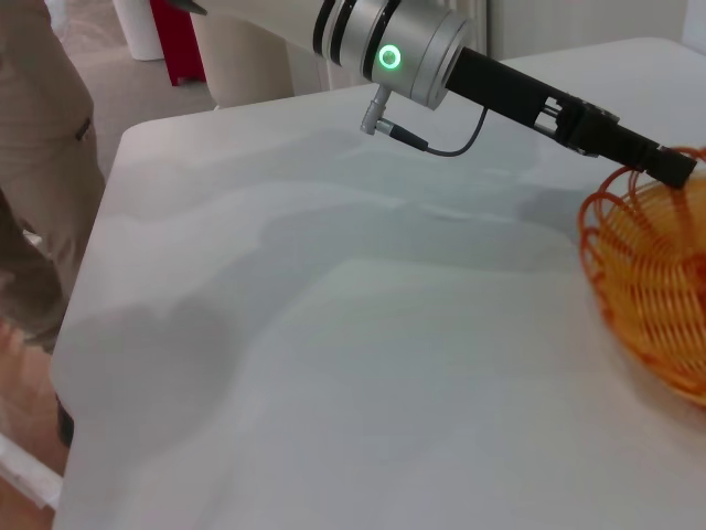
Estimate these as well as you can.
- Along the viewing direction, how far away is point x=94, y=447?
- 0.329 meters
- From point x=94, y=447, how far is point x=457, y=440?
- 0.176 meters
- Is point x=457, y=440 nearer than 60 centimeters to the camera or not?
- Yes
